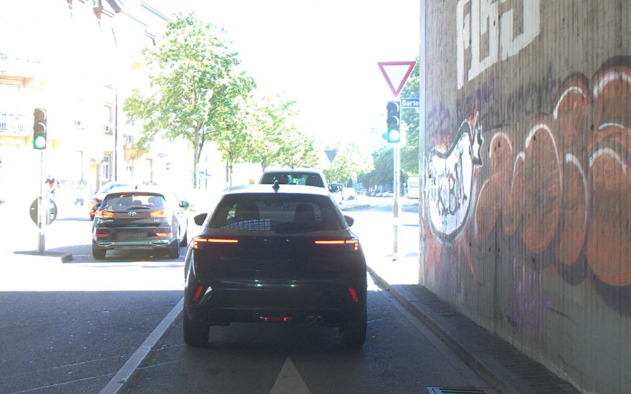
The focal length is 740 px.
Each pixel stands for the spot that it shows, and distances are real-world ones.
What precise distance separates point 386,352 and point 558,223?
2.04 m

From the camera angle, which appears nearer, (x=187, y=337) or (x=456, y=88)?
(x=187, y=337)

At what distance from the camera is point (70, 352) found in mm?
6813

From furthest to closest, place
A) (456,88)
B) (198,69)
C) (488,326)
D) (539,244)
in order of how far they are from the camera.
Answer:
(198,69), (456,88), (488,326), (539,244)

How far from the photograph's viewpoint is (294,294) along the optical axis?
21.3 feet

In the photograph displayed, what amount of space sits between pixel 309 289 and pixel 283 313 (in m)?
0.31

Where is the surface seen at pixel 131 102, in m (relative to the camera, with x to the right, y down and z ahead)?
(-12.88, -6.31, 51.20)

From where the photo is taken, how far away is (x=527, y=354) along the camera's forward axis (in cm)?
667

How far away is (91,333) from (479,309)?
418cm

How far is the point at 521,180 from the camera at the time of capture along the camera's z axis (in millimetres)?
6859

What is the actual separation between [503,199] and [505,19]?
170 centimetres

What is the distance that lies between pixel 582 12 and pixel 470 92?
3209 mm

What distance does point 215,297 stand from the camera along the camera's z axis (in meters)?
6.57

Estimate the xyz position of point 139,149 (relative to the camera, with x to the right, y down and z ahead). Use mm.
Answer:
(-12626, -3249, 52822)

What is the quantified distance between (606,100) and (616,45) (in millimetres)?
369

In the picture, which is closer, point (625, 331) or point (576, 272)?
point (625, 331)

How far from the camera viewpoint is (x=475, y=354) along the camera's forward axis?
688 cm

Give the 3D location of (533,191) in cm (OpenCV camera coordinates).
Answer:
(192, -5, 658)

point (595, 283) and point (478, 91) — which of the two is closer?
point (595, 283)

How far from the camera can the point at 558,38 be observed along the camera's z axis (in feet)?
19.7

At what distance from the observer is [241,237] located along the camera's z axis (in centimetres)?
644

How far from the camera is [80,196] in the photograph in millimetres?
50136

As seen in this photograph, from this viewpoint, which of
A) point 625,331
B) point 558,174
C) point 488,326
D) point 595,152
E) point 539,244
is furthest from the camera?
point 488,326
